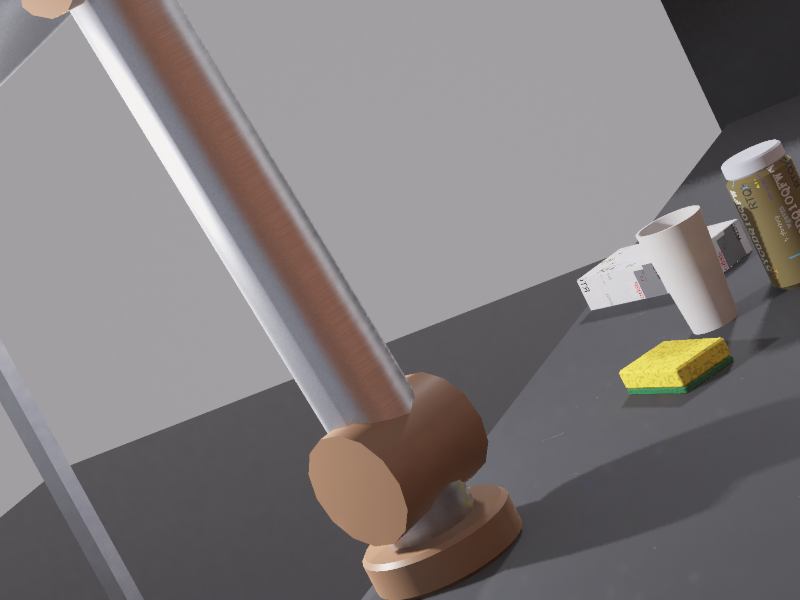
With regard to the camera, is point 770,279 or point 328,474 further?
point 770,279

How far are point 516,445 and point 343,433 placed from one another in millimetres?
330

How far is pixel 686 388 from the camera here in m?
1.660

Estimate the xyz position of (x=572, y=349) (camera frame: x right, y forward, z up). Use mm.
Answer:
(183, 2003, -53)

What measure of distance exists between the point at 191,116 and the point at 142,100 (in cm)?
4.1

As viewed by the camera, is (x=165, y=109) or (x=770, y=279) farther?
(x=770, y=279)

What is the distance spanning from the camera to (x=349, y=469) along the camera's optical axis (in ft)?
4.858

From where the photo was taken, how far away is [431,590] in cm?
147.8

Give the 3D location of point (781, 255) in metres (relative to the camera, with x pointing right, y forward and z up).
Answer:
(0.364, 1.798, 0.042)

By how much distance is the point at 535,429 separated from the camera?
5.850 ft

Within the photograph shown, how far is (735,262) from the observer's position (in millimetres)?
2014

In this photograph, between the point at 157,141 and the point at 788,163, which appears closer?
the point at 157,141

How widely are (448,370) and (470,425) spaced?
15.697 ft

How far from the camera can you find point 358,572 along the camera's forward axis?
184.50 inches

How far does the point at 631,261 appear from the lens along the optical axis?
6.812 ft

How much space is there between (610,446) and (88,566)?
15.433 ft

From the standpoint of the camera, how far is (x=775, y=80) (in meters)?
2.789
